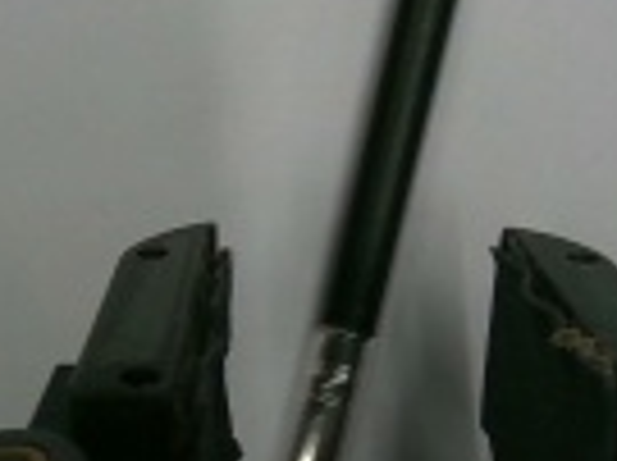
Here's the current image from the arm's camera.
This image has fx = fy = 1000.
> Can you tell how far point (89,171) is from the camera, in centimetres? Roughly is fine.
Approximately 13cm.
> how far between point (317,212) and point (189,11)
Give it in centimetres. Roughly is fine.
Approximately 3cm.
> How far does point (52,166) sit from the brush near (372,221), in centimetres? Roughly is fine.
Approximately 4cm.
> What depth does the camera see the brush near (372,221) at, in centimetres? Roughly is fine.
Approximately 12cm.
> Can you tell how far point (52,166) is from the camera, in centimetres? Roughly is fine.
Approximately 13cm.
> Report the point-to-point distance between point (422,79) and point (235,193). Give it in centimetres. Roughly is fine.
Approximately 3cm.
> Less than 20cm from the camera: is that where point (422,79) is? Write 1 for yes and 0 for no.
1
